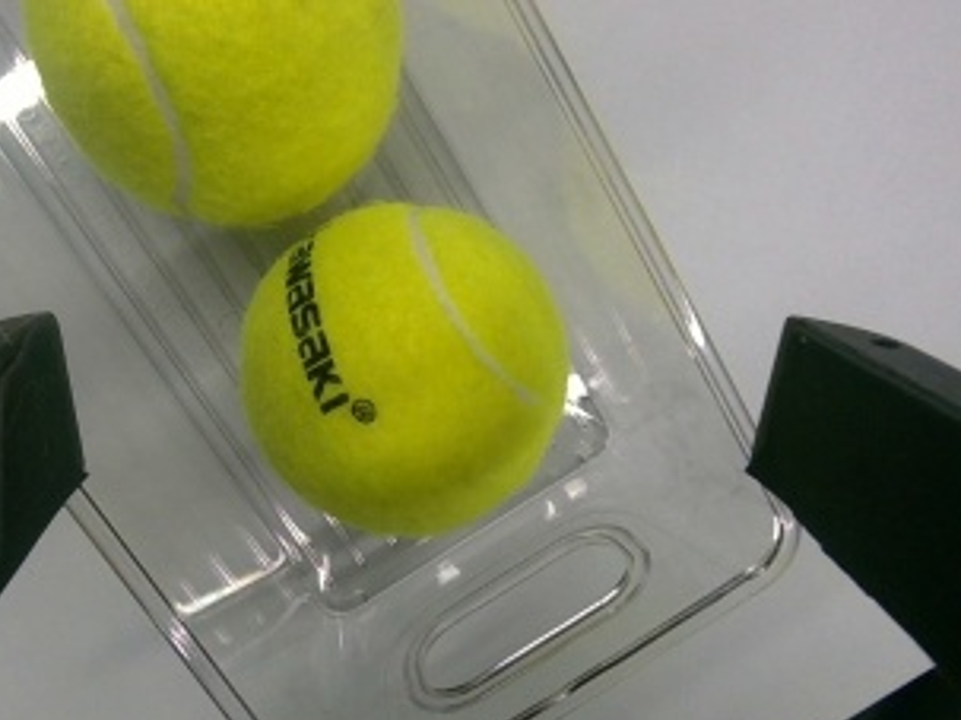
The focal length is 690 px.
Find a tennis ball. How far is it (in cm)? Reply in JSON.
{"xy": [404, 328], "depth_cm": 11.3}
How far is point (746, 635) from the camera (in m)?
0.20
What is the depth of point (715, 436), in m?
0.19
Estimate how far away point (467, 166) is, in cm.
17.3
